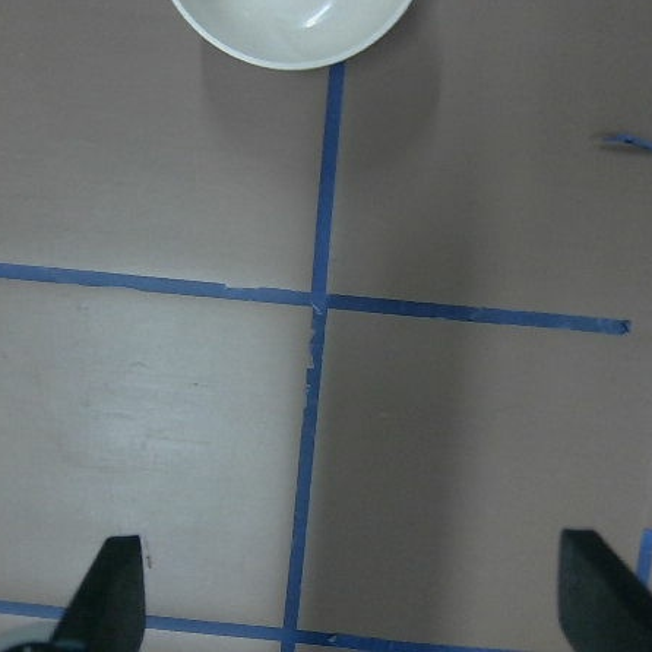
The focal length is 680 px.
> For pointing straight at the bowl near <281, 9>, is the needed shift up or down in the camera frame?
Up
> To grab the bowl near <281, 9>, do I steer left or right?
Left
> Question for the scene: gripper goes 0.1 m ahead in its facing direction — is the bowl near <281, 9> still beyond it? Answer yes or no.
Yes
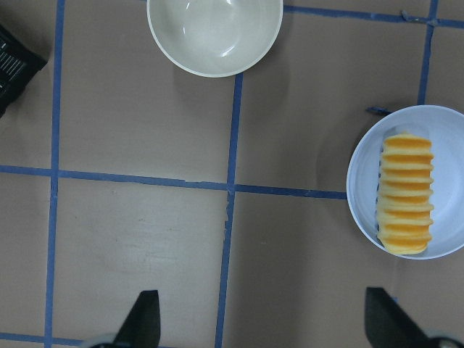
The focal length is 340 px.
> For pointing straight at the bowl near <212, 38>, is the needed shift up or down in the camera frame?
Up
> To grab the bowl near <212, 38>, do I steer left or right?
Left
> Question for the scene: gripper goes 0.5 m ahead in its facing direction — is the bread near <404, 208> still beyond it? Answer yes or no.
No
